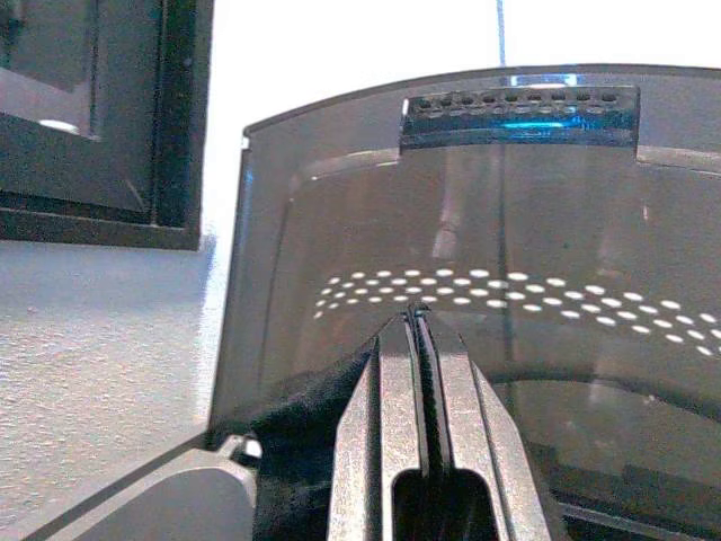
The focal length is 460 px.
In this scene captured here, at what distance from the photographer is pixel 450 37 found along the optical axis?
1.680 feet

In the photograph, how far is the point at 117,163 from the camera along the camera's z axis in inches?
19.92

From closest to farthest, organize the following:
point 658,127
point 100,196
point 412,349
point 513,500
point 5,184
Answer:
1. point 513,500
2. point 412,349
3. point 658,127
4. point 5,184
5. point 100,196

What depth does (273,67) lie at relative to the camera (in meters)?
0.574

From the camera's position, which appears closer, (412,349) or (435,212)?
(412,349)

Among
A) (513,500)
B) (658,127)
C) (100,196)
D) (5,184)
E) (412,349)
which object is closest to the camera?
(513,500)

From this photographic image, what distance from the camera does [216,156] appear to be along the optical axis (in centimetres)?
58.5

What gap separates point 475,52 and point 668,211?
0.297m

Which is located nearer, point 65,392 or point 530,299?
point 530,299

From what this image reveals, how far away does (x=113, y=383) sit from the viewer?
19.02 inches

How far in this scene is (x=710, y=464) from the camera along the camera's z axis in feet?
0.930

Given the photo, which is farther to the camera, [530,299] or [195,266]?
[195,266]

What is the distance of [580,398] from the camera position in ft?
1.022

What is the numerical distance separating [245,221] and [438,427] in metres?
0.346

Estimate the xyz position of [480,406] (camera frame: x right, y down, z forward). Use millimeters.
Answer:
(21, 24, 78)

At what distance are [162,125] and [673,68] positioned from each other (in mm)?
512

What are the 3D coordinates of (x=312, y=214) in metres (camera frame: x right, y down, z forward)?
(-0.039, -0.042, 0.376)

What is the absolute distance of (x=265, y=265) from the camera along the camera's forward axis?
0.387 m

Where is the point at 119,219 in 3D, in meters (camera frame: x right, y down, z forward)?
(-0.269, -0.052, 0.508)

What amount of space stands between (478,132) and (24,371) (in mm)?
432

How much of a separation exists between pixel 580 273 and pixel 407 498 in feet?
0.923

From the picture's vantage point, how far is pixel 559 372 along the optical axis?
31.5 centimetres

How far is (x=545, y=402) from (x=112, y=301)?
425 mm
